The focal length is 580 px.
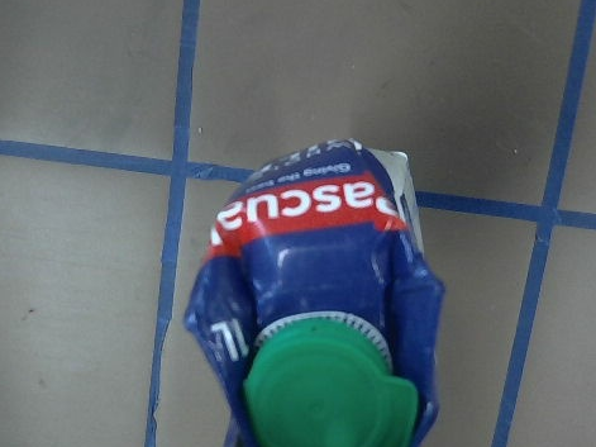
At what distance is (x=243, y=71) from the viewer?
36.8 centimetres

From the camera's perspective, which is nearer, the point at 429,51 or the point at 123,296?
the point at 429,51

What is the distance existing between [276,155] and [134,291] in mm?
134

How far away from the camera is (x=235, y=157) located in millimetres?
377

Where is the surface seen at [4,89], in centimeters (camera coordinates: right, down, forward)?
(-19.0, -8.7, 37.5)

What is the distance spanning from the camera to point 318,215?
0.452 feet

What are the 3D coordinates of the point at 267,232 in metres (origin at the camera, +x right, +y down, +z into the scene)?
(-0.007, 0.002, 0.137)

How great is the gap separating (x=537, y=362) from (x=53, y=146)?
0.350 metres

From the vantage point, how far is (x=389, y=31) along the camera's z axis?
0.361 meters

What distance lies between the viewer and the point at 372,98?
1.208ft

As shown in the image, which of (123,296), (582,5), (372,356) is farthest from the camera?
(123,296)

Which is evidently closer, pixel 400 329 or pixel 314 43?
pixel 400 329

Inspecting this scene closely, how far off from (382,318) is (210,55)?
10.87 inches

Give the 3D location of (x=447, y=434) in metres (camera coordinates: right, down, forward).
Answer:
(0.102, 0.145, 0.401)

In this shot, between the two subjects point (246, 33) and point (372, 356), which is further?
point (246, 33)

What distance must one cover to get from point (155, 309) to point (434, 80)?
0.235 metres

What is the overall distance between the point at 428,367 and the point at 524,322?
28.6 cm

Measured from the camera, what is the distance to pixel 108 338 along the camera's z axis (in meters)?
0.399

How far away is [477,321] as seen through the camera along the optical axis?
388 mm

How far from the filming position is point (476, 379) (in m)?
0.394

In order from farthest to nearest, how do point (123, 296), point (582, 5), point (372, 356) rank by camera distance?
point (123, 296) > point (582, 5) > point (372, 356)

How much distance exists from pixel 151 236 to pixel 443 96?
0.208 metres

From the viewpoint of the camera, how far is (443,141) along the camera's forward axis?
1.216 feet
